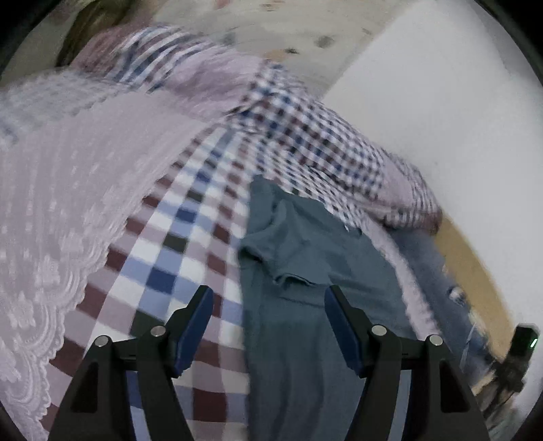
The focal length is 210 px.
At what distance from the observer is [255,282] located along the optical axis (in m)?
0.22

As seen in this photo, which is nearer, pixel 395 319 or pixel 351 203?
pixel 395 319

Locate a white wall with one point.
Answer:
[441,112]

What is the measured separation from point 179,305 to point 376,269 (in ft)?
1.29

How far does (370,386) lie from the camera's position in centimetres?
4.3

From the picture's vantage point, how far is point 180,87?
0.43 metres

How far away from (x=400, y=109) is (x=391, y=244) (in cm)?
97.1

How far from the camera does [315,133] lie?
625mm

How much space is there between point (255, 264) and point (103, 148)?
11.27 inches

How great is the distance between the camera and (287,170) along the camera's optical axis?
21.07 inches

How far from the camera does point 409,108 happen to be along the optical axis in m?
0.96

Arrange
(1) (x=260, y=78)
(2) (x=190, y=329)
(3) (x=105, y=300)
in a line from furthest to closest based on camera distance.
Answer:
(1) (x=260, y=78), (3) (x=105, y=300), (2) (x=190, y=329)

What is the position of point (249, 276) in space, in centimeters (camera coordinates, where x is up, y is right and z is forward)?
(-4.6, -2.2, 22.1)

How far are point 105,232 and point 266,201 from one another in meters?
0.25

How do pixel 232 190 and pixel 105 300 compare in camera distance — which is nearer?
pixel 105 300

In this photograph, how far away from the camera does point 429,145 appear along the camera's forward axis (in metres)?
1.11

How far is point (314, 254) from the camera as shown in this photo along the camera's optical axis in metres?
0.32

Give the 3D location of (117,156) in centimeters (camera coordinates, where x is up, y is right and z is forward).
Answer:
(11.3, -22.1, 22.6)
